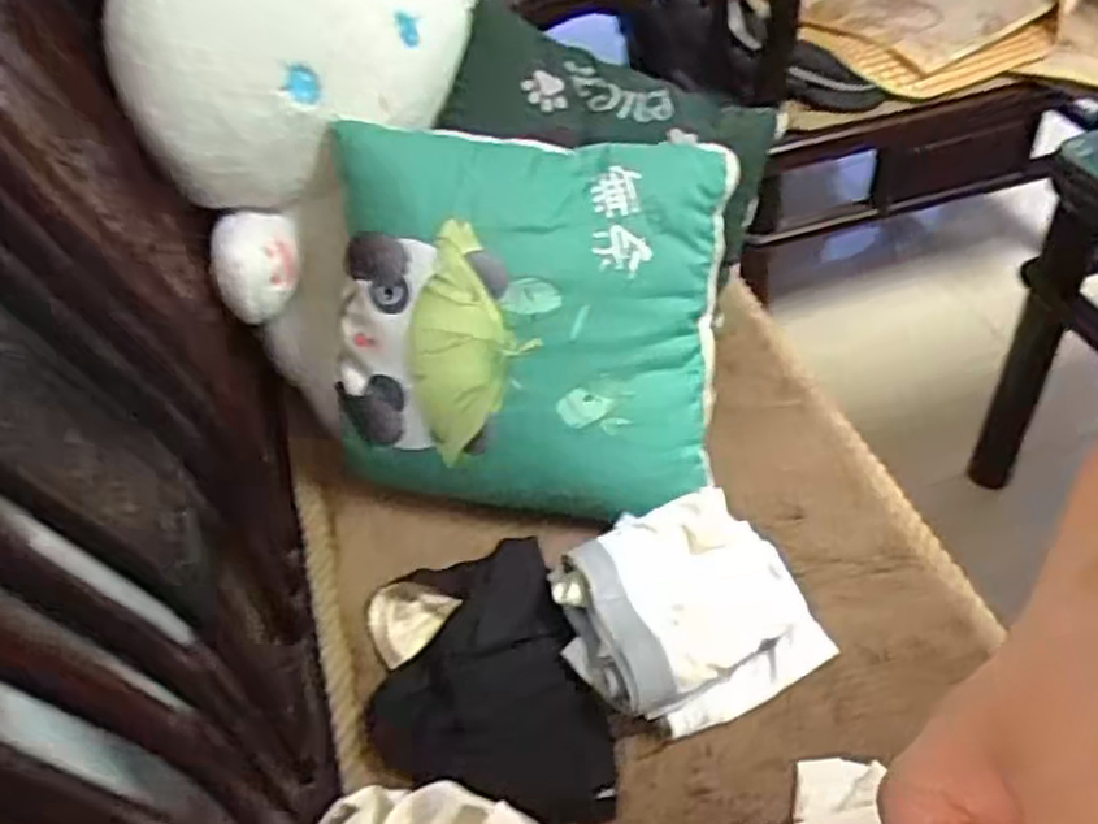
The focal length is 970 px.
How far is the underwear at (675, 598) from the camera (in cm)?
73.9
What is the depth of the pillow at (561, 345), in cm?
82.0
